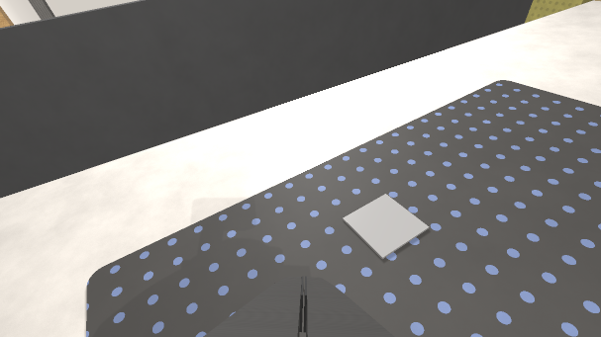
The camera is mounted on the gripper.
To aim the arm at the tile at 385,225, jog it 8 cm to the right and 0 cm up.
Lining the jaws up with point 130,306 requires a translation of 17 cm to the left and 7 cm down.
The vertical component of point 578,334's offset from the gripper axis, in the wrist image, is 6 cm down.
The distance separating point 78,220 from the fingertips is 38 cm.
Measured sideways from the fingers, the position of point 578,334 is 20 cm to the right.
